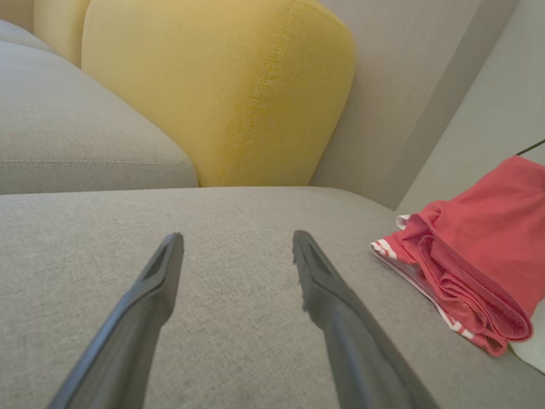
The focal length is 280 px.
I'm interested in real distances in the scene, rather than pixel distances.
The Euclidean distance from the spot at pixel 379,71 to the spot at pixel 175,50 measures 0.469 m.
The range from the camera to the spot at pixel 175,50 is 0.632 m.
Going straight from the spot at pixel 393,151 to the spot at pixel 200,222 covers 0.546 m.
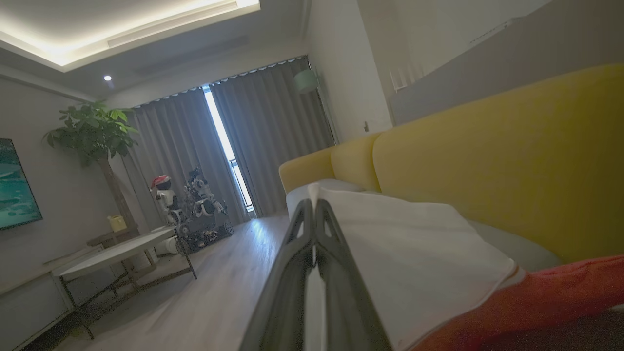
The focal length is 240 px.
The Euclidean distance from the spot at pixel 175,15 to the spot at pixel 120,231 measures 2.247 m.
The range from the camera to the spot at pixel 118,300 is 1.865 m.
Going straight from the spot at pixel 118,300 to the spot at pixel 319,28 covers 3.241 m.
